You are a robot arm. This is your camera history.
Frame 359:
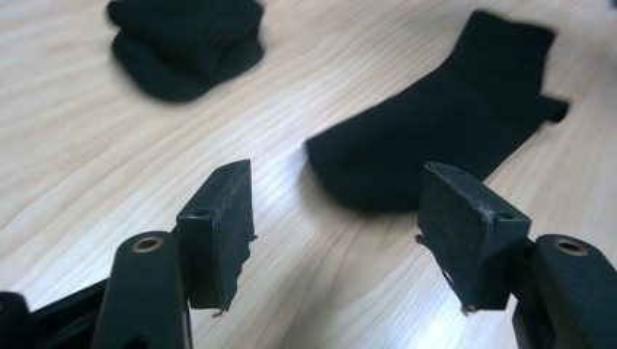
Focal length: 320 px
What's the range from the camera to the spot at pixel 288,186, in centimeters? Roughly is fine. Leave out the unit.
16

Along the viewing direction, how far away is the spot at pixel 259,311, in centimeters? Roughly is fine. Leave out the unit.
12

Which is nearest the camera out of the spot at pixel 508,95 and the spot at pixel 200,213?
spot at pixel 200,213

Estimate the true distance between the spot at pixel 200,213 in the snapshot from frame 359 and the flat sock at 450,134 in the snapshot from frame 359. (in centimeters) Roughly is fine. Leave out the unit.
17

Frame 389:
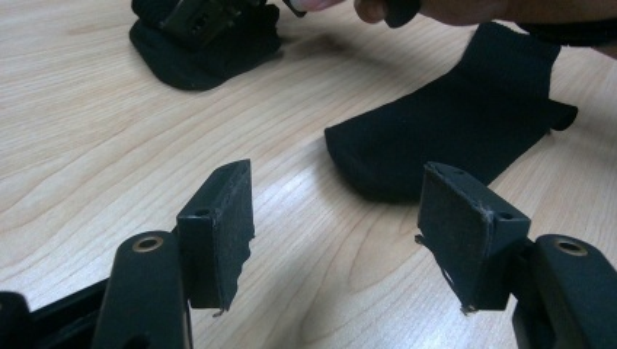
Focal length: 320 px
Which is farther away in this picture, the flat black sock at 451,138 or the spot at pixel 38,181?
flat black sock at 451,138

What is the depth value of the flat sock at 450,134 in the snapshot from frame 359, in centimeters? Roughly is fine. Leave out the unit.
20

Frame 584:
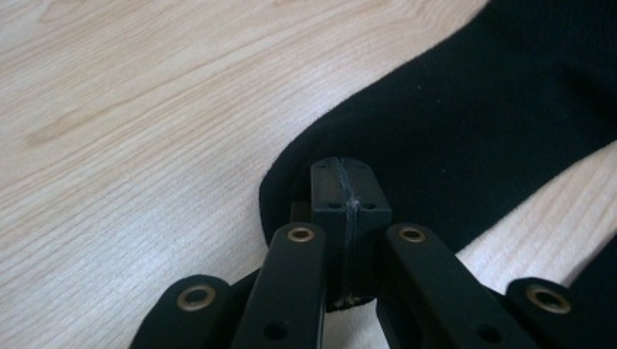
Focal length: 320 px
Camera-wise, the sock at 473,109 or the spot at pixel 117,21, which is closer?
sock at 473,109

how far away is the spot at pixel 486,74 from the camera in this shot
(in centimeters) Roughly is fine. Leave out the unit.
14

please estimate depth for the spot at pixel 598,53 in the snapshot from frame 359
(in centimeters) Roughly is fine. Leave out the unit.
29

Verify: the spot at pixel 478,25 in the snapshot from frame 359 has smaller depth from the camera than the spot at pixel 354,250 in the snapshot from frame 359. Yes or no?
No.

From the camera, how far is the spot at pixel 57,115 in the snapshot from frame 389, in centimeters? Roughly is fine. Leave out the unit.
16

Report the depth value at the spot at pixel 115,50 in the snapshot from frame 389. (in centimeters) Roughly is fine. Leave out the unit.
19

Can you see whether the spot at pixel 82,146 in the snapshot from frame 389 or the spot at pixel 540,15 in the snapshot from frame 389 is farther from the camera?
spot at pixel 540,15 in the snapshot from frame 389

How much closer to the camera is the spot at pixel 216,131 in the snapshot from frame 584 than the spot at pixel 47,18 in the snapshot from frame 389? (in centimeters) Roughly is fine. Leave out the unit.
8

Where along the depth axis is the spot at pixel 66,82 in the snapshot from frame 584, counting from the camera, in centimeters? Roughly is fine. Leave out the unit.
13

